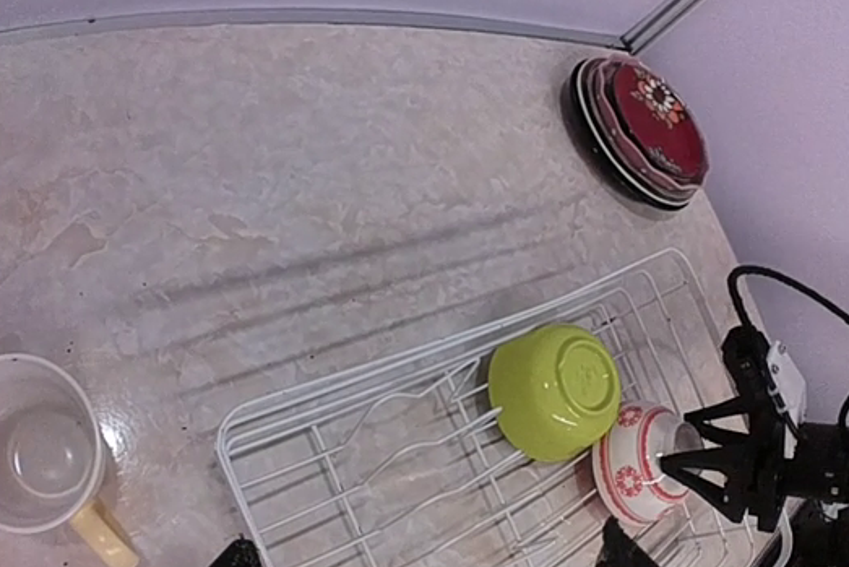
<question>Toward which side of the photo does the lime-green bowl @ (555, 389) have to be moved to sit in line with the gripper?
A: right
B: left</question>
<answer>B: left</answer>
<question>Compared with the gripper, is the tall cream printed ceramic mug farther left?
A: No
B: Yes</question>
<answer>B: Yes</answer>
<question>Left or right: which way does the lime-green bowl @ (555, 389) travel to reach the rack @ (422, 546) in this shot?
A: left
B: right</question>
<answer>A: left</answer>
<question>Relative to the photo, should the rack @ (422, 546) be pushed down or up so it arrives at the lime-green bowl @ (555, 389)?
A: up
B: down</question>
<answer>A: up</answer>
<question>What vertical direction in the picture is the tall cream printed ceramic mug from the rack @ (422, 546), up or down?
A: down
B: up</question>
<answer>B: up</answer>
